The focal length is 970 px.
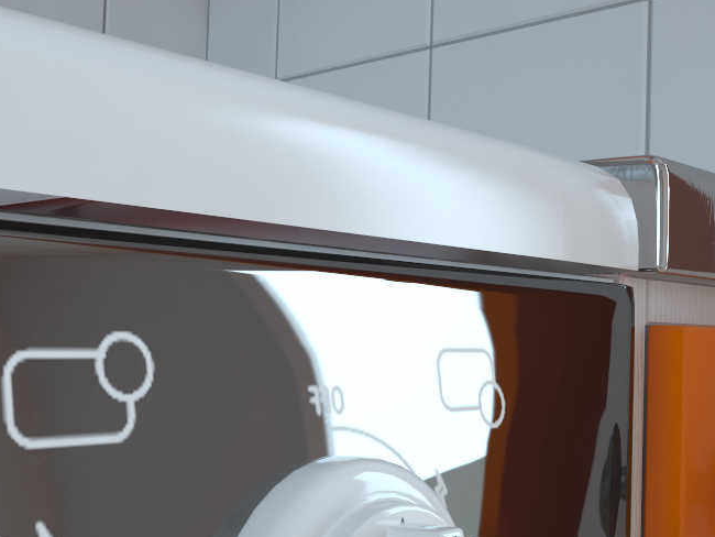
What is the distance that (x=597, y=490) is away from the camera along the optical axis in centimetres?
24

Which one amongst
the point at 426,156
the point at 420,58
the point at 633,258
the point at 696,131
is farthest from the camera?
the point at 420,58

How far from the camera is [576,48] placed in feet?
2.34

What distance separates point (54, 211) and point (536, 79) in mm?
410

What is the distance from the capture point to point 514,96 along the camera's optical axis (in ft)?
2.45

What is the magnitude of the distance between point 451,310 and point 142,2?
0.83 m

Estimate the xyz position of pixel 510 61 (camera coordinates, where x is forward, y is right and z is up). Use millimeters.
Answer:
(750, 115, 157)

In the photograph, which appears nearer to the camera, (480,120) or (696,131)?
(696,131)

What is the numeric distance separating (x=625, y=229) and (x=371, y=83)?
0.60 metres

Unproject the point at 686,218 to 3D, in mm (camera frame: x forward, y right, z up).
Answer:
(289, 94, 14)

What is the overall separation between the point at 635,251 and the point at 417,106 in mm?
556

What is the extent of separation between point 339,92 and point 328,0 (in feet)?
0.29

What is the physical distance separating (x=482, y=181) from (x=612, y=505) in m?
0.09

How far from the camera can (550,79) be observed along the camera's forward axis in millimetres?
726

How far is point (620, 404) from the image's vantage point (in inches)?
10.1

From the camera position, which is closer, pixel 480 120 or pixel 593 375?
pixel 593 375

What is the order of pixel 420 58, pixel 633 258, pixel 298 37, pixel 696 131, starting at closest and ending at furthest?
pixel 633 258, pixel 696 131, pixel 420 58, pixel 298 37

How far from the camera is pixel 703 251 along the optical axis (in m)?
0.30

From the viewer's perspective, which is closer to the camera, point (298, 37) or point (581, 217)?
point (581, 217)

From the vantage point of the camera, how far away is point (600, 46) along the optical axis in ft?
2.30

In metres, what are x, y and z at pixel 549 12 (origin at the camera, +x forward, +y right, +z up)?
(0.73, 0.14, 0.19)

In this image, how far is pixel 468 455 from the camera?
198mm

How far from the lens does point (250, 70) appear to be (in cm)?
96
